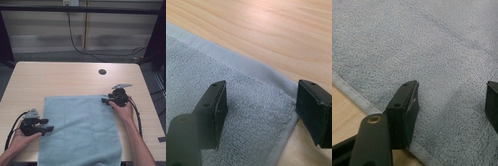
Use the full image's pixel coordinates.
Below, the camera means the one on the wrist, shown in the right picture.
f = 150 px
the surface at <467, 38> depth estimate = 15.6 centimetres
the towel located at <464, 41> vs the surface at <337, 127> nearer camera = the surface at <337, 127>
more remote of the surface at <379, 71> and the surface at <471, 32> = the surface at <471, 32>
the towel located at <464, 41> → the surface at <471, 32> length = 2.0 centimetres
lens-to-surface at <401, 45> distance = 14.5 centimetres
camera range to the surface at <482, 117> = 9.3 centimetres
range to the surface at <344, 48> = 13.7 centimetres
direct distance the surface at <344, 48>–the surface at <401, 45> = 4.8 centimetres
